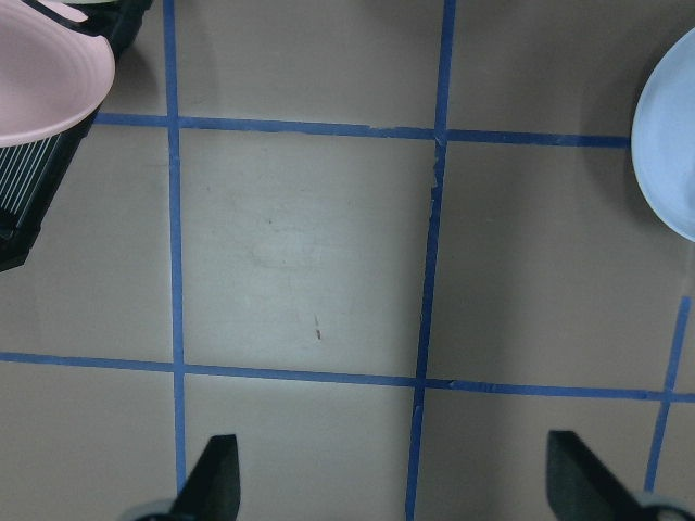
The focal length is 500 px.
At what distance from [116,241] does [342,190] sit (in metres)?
0.221

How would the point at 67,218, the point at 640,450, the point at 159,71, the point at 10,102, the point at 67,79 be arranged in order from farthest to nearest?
the point at 640,450
the point at 67,218
the point at 159,71
the point at 67,79
the point at 10,102

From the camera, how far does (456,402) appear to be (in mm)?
504

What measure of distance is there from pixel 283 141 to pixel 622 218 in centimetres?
31.5

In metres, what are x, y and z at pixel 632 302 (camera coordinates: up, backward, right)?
(-0.037, -0.474, 0.266)

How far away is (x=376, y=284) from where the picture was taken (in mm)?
480

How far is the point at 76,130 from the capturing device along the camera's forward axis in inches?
17.59

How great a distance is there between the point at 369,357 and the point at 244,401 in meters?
0.136

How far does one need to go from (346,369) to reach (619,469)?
29.9 cm

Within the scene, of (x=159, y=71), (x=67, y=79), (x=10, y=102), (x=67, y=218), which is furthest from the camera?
(x=67, y=218)

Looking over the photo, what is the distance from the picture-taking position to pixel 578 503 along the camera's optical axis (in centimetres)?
12.5

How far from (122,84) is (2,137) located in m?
0.146

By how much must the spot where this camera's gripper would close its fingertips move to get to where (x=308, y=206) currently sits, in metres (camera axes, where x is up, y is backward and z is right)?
(0.109, -0.306, -0.051)

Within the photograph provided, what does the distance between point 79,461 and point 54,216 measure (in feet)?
0.865

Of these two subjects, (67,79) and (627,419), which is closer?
(67,79)

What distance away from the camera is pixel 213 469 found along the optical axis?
0.409ft

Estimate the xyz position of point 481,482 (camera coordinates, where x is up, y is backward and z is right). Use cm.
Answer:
(-22.9, -52.3, 13.6)

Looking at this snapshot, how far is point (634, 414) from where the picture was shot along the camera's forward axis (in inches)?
19.66

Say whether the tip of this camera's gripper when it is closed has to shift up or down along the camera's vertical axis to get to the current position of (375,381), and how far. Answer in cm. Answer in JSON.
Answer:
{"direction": "down", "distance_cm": 6.1}

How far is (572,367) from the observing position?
49.1 centimetres

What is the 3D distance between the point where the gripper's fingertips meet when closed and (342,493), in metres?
0.417

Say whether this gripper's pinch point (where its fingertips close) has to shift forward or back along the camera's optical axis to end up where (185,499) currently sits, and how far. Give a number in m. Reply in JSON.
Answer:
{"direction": "back", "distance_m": 0.048}

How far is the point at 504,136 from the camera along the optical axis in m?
0.446

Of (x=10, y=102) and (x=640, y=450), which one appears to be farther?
(x=640, y=450)

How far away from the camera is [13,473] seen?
54.3 centimetres

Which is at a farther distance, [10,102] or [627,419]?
[627,419]

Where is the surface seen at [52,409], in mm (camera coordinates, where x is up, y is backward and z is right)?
(-154, -523, -310)
